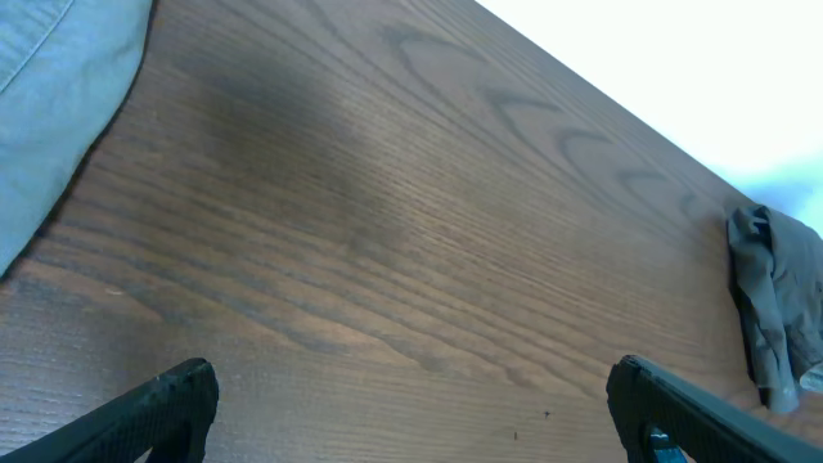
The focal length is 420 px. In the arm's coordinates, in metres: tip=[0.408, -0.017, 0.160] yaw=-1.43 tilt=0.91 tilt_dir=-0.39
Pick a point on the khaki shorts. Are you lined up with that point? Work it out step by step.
Khaki shorts: pixel (58, 90)
Spot straight below the gripper: (246, 365)
Error right in the picture ≈ -0.105 m
Error up in the picture ≈ 0.126 m
Picture right, in the arm's axes = (cos(yaw), sin(yaw)) = (cos(-1.43), sin(-1.43)) = (0.140, -0.990)
Picture up, in the arm's axes = (-sin(yaw), cos(yaw)) = (0.990, 0.140)
Move = error right * picture right + error up * picture up = -0.105 * (0.140, -0.990) + 0.126 * (0.990, 0.140) = (0.110, 0.122) m
Target = tip + move = (0.408, -0.017) + (0.110, 0.122) = (0.518, 0.105) m
Length of the move = sqrt(0.110^2 + 0.122^2) = 0.164 m
Lined up (within 0.02 m)? 0.164 >= 0.02, so no
